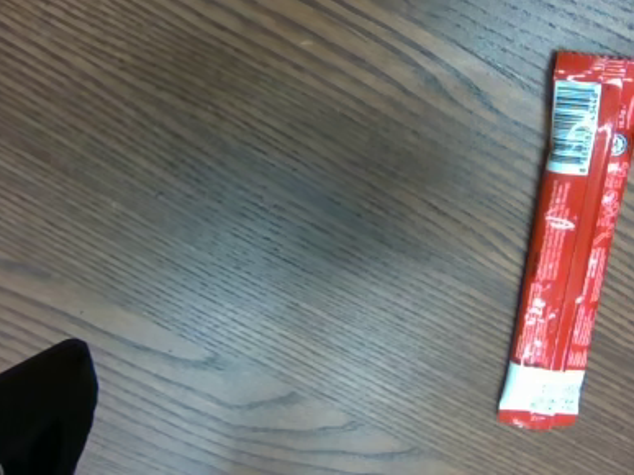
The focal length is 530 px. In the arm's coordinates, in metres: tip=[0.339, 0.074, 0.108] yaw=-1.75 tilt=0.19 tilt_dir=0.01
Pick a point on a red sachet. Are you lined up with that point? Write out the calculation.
Red sachet: at (580, 239)
Spot straight below the gripper: (377, 187)
Gap right in the image ≈ 0.078 m
Gap up in the image ≈ -0.017 m
Image right, in the arm's axes = (cos(yaw), sin(yaw)) = (cos(-1.75), sin(-1.75)) = (-0.178, -0.984)
Image up, in the arm's axes = (-sin(yaw), cos(yaw)) = (0.984, -0.178)
Move = gap right * image right + gap up * image up = 0.078 * (-0.178, -0.984) + (-0.017) * (0.984, -0.178) = (-0.031, -0.074) m
Goal = tip + move = (0.339, 0.074) + (-0.031, -0.074) = (0.308, 0.000) m
Length of the move = sqrt((-0.031)^2 + (-0.074)^2) = 0.080 m
Lined up (within 0.02 m)? 0.080 >= 0.02, so no
